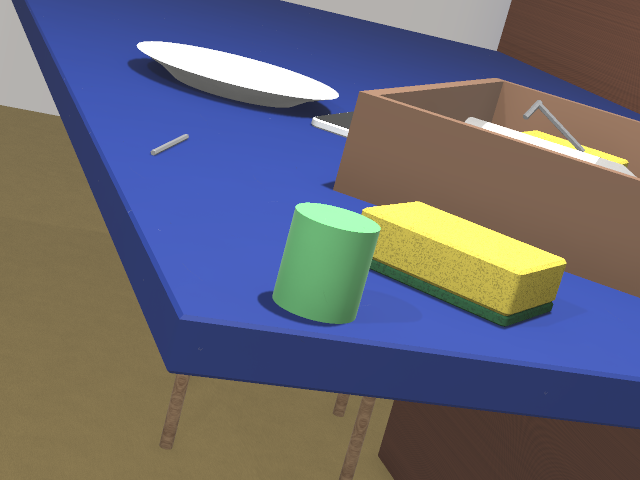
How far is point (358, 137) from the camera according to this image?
895 mm

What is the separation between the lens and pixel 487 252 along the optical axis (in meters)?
0.70

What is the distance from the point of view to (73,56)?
1174 millimetres

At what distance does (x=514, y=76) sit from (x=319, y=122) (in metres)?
1.05

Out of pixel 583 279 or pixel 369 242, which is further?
pixel 583 279

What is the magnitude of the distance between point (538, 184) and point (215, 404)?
2.07 meters

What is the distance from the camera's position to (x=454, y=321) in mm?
674

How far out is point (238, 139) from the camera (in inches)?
39.28

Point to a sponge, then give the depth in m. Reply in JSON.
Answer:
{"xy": [464, 263], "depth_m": 0.696}

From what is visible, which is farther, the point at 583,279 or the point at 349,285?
the point at 583,279

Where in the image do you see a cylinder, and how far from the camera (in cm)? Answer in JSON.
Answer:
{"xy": [325, 263], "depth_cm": 60.8}

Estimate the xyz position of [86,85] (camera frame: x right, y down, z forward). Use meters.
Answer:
(-0.198, -0.131, 1.052)

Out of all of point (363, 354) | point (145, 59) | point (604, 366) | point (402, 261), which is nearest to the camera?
point (363, 354)

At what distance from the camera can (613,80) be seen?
213.5cm

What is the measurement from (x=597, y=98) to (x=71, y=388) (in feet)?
4.30

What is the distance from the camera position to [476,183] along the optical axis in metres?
0.87

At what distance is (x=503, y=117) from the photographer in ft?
4.03

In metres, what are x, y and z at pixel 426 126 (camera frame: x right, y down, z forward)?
(0.075, -0.080, 0.874)

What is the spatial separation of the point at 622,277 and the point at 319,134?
0.36 metres
